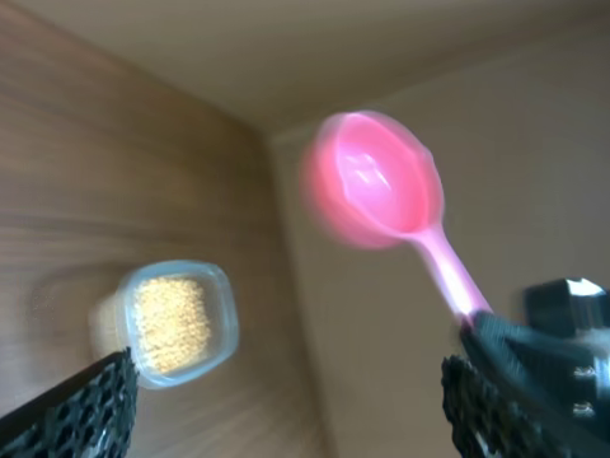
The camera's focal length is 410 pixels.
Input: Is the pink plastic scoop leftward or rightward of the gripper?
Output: Right.
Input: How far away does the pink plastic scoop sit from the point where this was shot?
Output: 230 mm.
